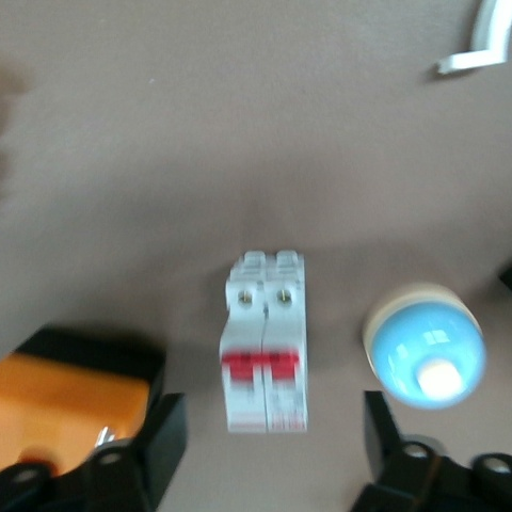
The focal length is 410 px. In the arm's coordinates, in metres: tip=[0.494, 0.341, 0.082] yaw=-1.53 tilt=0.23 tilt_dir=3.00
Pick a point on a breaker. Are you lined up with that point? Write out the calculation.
Breaker: pixel (264, 365)
Spot straight below the gripper: (276, 388)
Error right in the picture ≈ -0.005 m
Error up in the picture ≈ 0.012 m
Picture right, in the arm's axes = (cos(yaw), sin(yaw)) = (cos(-1.53), sin(-1.53)) = (0.041, -0.999)
Picture up, in the arm's axes = (-sin(yaw), cos(yaw)) = (0.999, 0.041)
Move = error right · picture right + error up · picture up = -0.005 · (0.041, -0.999) + 0.012 · (0.999, 0.041) = (0.012, 0.005) m
Goal = tip + move = (0.494, 0.341) + (0.012, 0.005) = (0.506, 0.346) m
Length of the move = √(0.012² + 0.005²) = 0.013 m
Lined up (within 0.02 m)? 0.013 < 0.02, so yes
